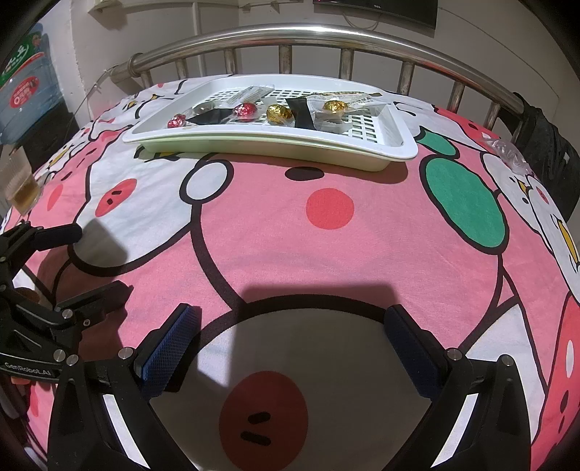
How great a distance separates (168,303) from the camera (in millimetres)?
114

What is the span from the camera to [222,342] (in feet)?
0.338

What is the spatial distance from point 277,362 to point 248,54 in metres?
0.576

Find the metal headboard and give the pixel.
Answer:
[290, 34]

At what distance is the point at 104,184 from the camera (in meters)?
0.188

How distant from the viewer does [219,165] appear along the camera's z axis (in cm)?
19.1

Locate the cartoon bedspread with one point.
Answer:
(326, 253)

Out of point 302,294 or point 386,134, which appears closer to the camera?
point 302,294

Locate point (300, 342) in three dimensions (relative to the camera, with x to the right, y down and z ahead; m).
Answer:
(0.006, 0.050, 0.104)

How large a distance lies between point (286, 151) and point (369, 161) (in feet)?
0.236

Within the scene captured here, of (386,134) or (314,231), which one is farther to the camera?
(386,134)

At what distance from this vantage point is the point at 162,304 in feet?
0.372

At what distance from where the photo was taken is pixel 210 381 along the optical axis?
0.090 m

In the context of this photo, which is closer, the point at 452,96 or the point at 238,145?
the point at 238,145

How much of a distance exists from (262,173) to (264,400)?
0.165m

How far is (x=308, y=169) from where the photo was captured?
7.32 inches

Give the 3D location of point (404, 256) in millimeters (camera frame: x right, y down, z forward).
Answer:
(76, 9, 133)

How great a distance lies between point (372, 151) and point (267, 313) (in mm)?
131

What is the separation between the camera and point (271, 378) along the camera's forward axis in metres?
0.093
